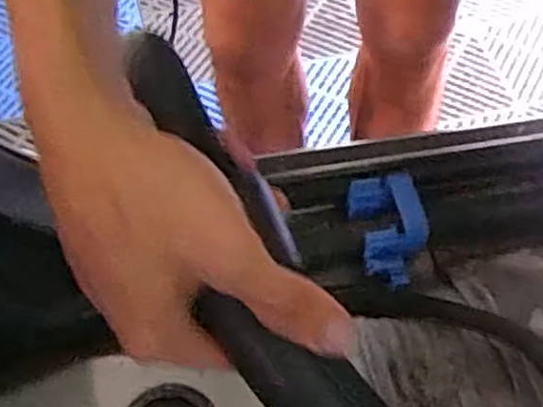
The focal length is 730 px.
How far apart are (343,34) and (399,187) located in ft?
3.094

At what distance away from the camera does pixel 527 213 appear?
1.674ft

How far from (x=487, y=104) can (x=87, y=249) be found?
1.121 meters

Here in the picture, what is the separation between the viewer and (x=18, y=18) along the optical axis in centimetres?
26.3

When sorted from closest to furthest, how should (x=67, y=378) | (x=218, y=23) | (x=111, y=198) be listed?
1. (x=111, y=198)
2. (x=67, y=378)
3. (x=218, y=23)

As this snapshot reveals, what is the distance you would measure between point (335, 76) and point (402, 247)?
0.905 metres

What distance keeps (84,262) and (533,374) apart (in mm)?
278

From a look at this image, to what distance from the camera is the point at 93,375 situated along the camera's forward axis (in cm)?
41.4

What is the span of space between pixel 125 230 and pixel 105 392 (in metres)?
0.192

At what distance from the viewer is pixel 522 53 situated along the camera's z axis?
134.3 cm

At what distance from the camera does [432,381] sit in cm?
42.4

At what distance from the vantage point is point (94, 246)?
0.256 metres

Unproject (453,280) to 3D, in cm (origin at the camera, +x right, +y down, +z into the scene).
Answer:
(11.5, 4.8, 46.3)

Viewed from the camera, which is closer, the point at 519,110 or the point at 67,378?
the point at 67,378

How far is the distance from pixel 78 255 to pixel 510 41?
123.8cm

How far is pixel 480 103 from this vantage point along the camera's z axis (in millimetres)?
1271

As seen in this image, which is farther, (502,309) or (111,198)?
(502,309)

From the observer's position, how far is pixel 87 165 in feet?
0.819

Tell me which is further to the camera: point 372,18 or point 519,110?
point 519,110

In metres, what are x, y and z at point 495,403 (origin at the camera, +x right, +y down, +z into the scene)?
(0.126, 0.112, 0.414)

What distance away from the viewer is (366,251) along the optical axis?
47.3cm

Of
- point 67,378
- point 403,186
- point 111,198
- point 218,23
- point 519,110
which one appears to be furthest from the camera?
point 519,110

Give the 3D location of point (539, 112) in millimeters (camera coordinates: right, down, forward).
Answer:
(463, -157, 1272)
